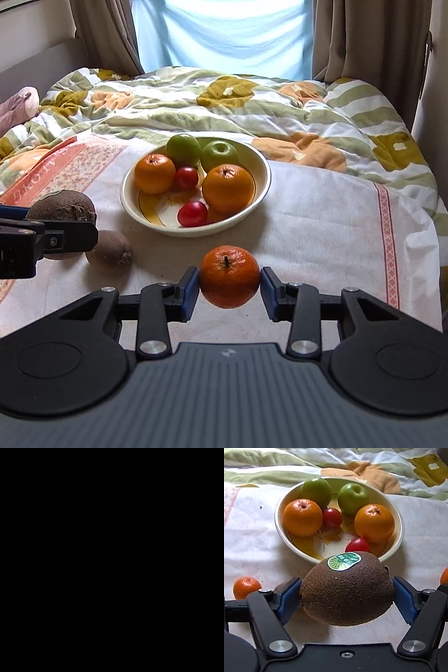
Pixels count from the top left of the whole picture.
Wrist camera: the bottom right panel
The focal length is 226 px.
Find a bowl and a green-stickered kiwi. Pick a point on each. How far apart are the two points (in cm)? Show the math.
Bowl: pixel (399, 529), depth ≈ 34.6 cm
Green-stickered kiwi: pixel (347, 590), depth ≈ 12.1 cm
Offset across the image ≈ 8.8 cm
Depth offset = 34.6 − 12.1 = 22.5 cm
Distance = √(offset across the image² + depth offset²) = √(8.8² + 22.5²) = 24.2 cm
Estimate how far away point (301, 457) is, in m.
0.856
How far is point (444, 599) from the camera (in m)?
0.092
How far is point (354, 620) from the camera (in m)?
0.124
